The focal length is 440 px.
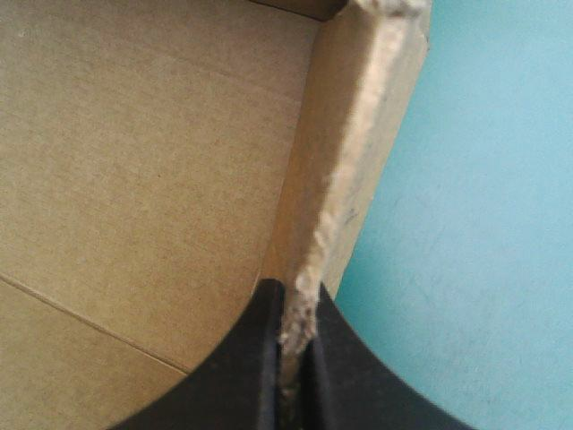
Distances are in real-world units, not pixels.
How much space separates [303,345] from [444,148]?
37.0 centimetres

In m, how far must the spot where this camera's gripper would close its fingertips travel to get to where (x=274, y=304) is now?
0.023

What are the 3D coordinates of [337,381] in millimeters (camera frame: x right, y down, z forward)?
(8, 31, 73)

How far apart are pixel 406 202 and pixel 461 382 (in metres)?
0.155

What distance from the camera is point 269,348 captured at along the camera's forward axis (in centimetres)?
8.4

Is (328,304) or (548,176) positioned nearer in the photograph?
(328,304)

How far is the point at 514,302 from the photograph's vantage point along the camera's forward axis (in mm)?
365

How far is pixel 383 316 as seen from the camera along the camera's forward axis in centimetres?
38.1

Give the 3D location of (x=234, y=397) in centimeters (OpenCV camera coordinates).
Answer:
(-0.8, 3.1, 6.7)

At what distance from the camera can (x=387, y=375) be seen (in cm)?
7.5

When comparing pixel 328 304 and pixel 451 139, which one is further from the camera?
pixel 451 139

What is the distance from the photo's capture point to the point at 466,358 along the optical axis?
1.177 feet

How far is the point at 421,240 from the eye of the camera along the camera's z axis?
0.397 metres

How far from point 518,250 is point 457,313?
0.076 m

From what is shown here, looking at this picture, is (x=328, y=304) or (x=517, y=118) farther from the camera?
(x=517, y=118)

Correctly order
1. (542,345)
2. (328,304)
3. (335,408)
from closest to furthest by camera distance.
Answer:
(335,408), (328,304), (542,345)

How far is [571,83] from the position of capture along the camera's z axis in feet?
1.380

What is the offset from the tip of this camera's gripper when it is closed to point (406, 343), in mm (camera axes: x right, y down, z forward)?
(99, 92, 249)

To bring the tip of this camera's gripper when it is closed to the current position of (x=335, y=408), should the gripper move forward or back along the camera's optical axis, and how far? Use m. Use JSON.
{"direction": "back", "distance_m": 0.058}

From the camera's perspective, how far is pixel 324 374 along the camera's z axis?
75 mm

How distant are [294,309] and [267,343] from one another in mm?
17

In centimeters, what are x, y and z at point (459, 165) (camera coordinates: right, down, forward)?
(16.3, -2.7, 41.5)

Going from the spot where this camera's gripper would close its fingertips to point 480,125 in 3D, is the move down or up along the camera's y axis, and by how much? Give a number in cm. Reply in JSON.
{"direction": "up", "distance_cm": 9.7}

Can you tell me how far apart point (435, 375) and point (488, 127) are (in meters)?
0.230

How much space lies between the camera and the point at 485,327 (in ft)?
1.192

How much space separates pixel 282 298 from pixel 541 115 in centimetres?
40.5

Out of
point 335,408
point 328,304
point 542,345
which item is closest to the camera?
point 335,408
